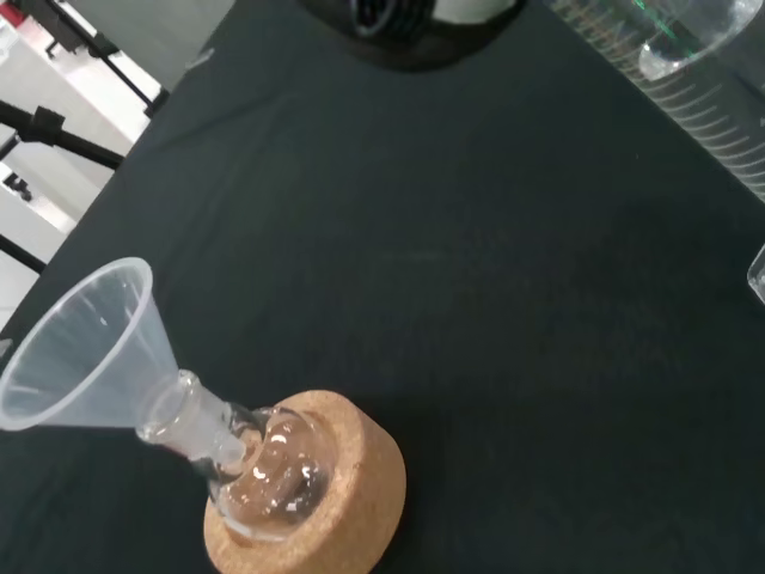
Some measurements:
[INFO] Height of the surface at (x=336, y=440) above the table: 3.1 centimetres
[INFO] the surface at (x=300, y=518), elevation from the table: 3.1 centimetres
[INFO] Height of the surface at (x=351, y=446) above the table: 3.0 centimetres
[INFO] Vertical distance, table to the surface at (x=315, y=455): 3.5 centimetres
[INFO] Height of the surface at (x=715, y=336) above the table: 0.0 centimetres
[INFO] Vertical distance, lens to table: 21.5 centimetres
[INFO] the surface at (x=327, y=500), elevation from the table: 3.0 centimetres
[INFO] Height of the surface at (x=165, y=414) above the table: 9.5 centimetres
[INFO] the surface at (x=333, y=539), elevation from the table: 2.6 centimetres
